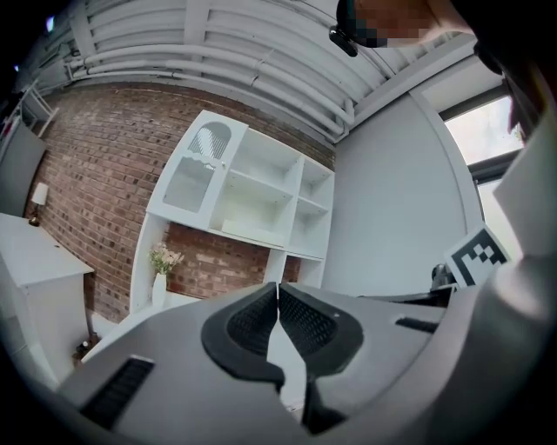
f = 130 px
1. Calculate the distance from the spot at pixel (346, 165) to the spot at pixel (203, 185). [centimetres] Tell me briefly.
Around 143.2 cm.
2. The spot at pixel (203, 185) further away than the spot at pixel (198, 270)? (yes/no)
no
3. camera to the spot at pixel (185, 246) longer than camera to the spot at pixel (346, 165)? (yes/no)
no
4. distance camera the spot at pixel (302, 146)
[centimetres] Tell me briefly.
130.0 cm.
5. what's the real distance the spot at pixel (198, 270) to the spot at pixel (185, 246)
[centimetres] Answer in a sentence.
They're about 18.1 cm apart.
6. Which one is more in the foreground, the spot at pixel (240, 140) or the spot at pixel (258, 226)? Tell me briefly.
The spot at pixel (240, 140), it seems.
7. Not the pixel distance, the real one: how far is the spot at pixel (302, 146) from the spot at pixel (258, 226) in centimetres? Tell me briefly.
Estimated: 102.5 cm.
